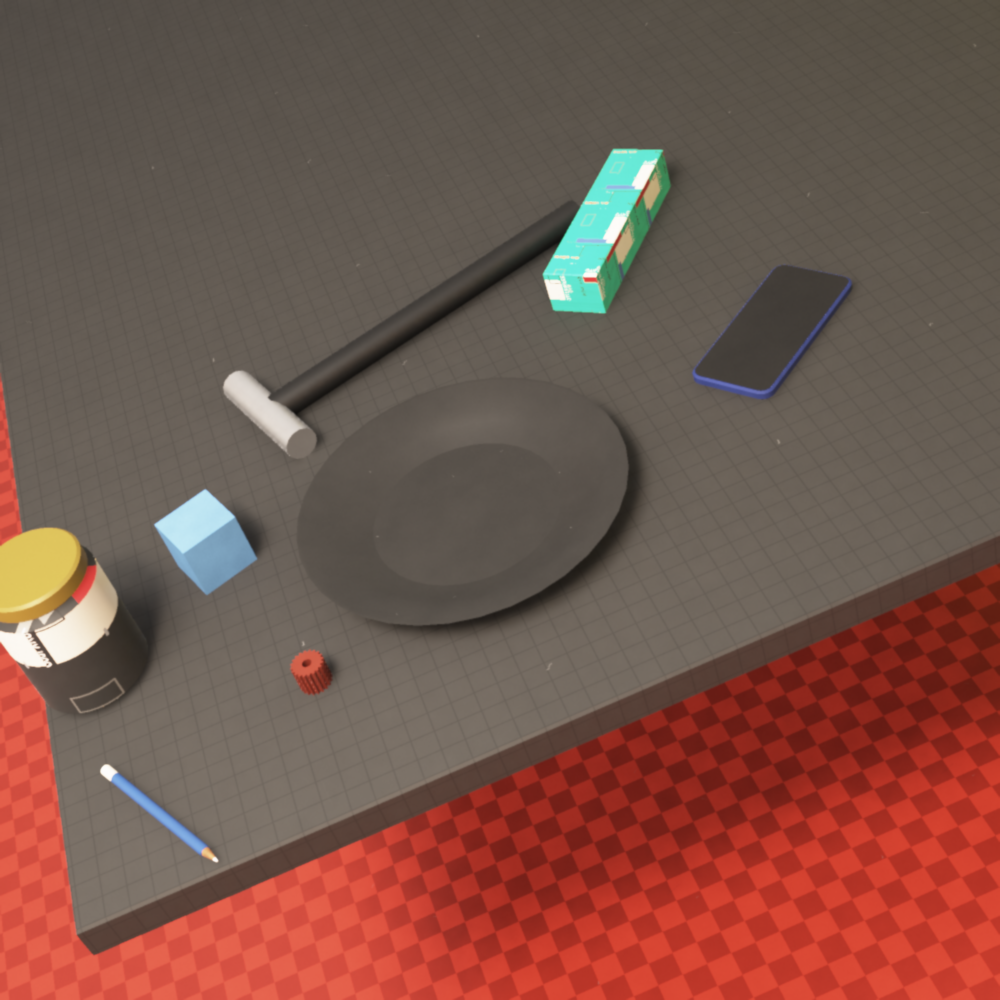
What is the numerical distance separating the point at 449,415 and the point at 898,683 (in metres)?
0.821

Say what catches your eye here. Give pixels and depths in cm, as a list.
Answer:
- hammer (387,336): 131.5 cm
- block (206,541): 116.0 cm

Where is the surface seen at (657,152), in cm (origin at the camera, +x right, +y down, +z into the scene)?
(13.4, -29.7, 137.1)

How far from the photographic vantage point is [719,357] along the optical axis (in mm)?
1211

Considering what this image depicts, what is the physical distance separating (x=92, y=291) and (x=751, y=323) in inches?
25.59

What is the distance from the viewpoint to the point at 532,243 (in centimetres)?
135.7

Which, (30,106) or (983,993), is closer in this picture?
(983,993)

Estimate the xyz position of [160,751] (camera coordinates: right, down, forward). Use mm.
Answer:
(-230, 170, 1085)

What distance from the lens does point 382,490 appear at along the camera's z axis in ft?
3.957

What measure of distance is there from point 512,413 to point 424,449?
73mm

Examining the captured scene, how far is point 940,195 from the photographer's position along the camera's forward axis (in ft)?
4.245

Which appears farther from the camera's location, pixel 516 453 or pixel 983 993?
pixel 983 993

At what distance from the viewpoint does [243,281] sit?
1.465 metres

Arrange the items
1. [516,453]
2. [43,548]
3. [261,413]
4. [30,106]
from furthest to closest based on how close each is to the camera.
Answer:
[30,106], [261,413], [516,453], [43,548]

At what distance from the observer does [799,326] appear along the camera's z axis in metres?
1.212

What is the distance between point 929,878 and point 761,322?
71.7 cm

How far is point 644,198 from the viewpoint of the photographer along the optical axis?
134.6cm

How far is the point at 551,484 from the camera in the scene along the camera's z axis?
1.166 meters
